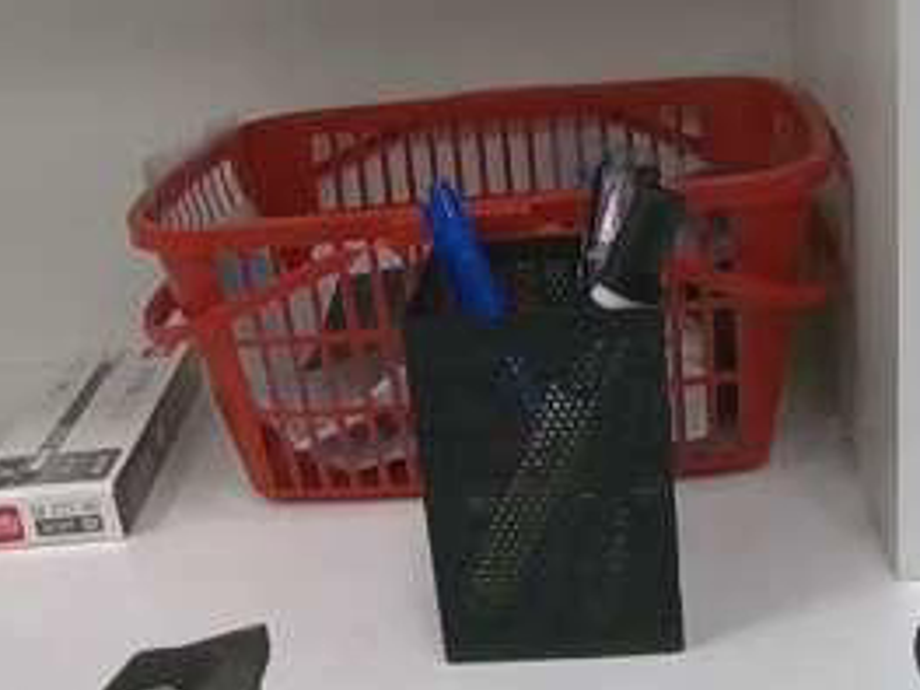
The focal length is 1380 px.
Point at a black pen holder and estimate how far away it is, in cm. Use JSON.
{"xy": [540, 408], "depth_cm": 37.3}
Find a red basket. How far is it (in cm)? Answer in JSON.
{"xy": [285, 232], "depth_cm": 44.8}
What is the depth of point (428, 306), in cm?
40.2
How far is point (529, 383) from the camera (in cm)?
37.1
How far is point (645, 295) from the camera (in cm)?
38.1
